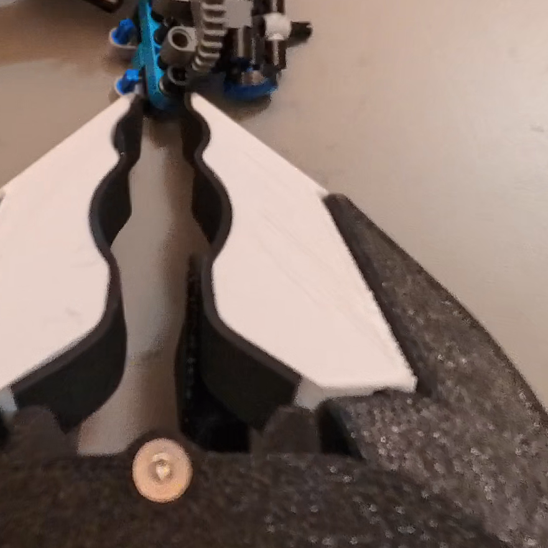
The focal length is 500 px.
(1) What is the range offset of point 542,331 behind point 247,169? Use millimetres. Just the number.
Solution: 40
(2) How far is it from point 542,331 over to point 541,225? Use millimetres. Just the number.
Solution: 25
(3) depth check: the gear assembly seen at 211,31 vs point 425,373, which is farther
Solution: gear assembly seen at 211,31
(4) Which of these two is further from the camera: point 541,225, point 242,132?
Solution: point 541,225
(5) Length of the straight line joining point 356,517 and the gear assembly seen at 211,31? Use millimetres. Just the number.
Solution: 107
